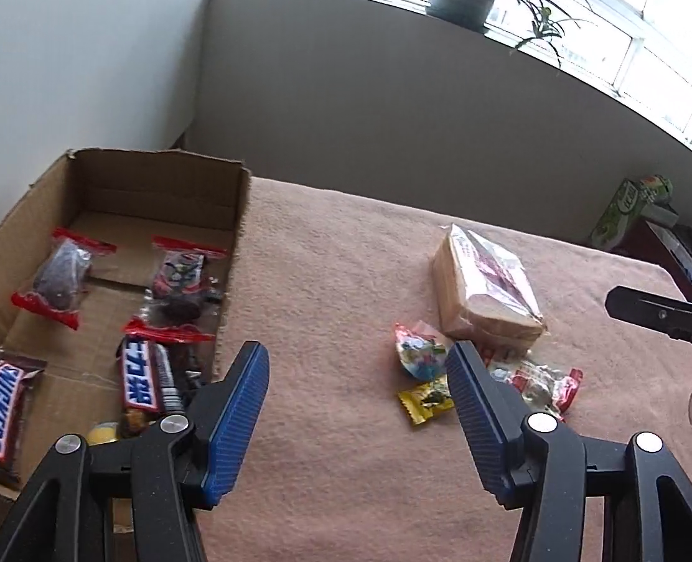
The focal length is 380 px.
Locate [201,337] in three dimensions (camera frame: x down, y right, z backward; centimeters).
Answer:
(3.4, -8.5, -21.4)

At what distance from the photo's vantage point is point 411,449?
8.35 inches

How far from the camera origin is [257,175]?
827mm

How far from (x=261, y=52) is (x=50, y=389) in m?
0.69

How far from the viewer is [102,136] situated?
1.229 feet

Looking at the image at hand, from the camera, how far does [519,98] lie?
0.70 meters

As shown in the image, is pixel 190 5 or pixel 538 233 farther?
pixel 538 233

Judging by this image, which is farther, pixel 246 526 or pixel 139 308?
pixel 139 308

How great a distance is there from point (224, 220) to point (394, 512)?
248 millimetres

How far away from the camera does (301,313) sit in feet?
0.88

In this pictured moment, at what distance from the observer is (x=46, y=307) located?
18.4 centimetres

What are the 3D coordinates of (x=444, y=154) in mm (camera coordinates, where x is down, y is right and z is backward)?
(-281, 220, -802)

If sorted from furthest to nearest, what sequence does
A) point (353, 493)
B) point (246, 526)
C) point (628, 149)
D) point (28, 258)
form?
point (628, 149) → point (28, 258) → point (353, 493) → point (246, 526)

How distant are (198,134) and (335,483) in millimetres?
777

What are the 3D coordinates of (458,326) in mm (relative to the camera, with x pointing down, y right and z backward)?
(34, 83, -273)

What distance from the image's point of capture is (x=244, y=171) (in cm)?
27.4

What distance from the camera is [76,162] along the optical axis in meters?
0.25

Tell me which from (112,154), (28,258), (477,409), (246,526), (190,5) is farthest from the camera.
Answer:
(190,5)

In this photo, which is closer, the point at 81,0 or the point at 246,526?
the point at 246,526

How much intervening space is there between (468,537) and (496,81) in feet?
2.61

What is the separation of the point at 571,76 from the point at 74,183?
91.5 centimetres

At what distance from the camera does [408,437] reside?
0.715ft

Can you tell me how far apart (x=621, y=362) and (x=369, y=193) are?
67.0 cm
